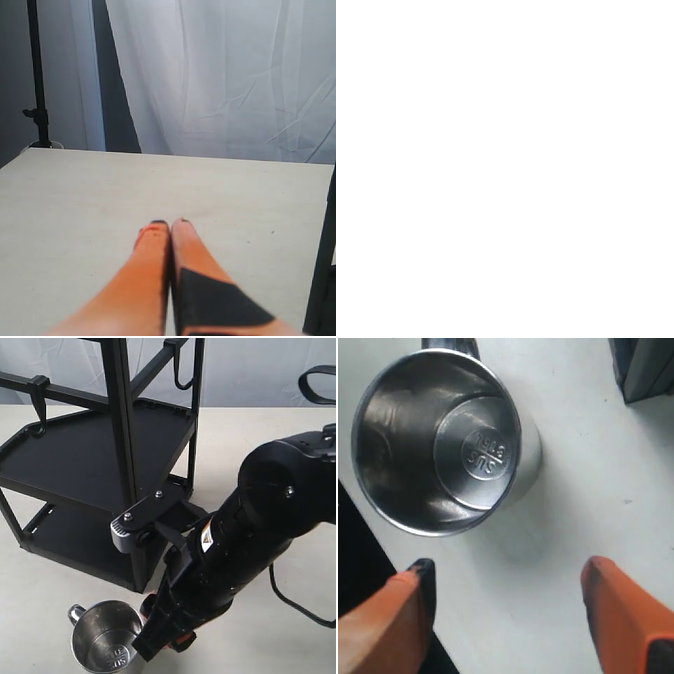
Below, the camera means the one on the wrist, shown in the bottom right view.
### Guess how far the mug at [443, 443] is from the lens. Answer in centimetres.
21.3 cm or so.

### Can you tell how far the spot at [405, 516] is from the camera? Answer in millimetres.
Around 163 mm.

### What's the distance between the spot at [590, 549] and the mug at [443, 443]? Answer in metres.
roughly 0.111 m

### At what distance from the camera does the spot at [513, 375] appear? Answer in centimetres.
That's 21.4 cm.

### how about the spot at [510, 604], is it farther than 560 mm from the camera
No

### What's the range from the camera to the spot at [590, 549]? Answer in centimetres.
21.1 cm or so.

